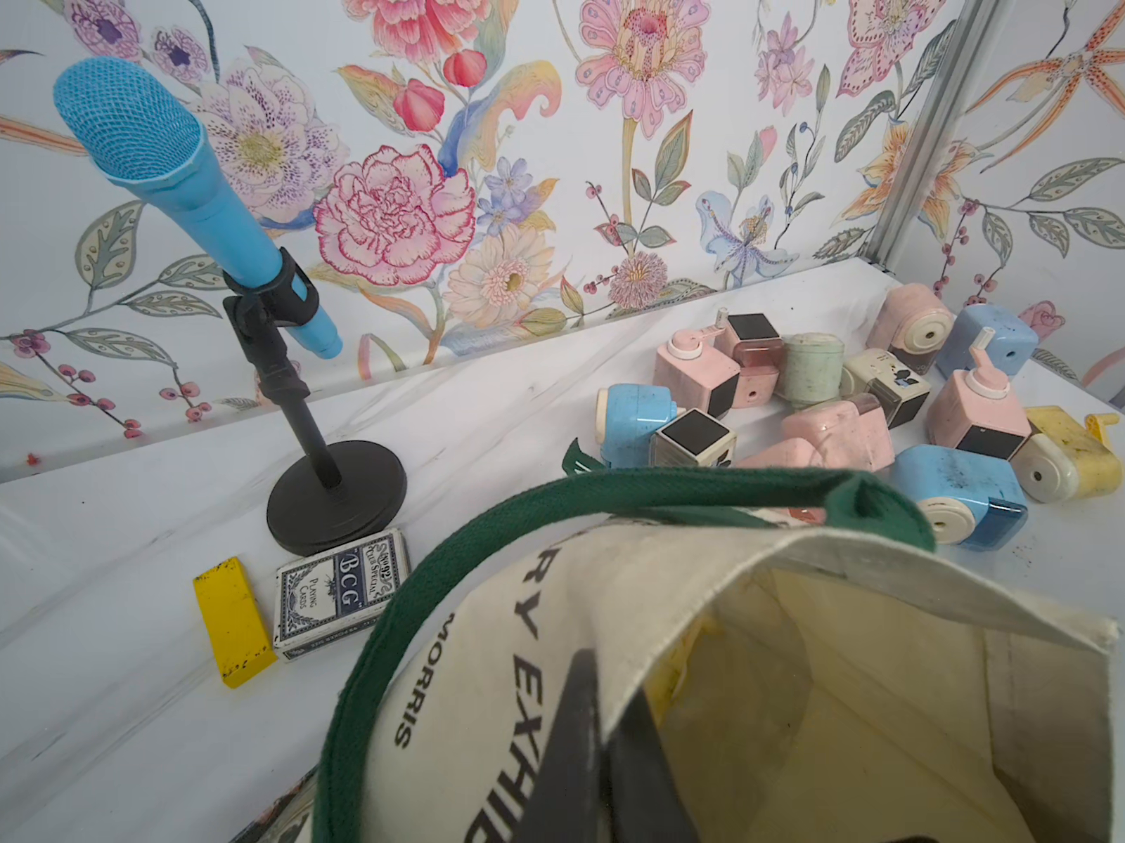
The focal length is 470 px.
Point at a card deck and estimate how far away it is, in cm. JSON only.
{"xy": [340, 591], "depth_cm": 34.5}
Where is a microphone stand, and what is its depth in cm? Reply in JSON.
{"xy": [335, 495], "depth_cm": 40.2}
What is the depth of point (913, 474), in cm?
40.0
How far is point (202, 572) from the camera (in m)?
0.373
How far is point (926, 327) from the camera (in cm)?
51.5
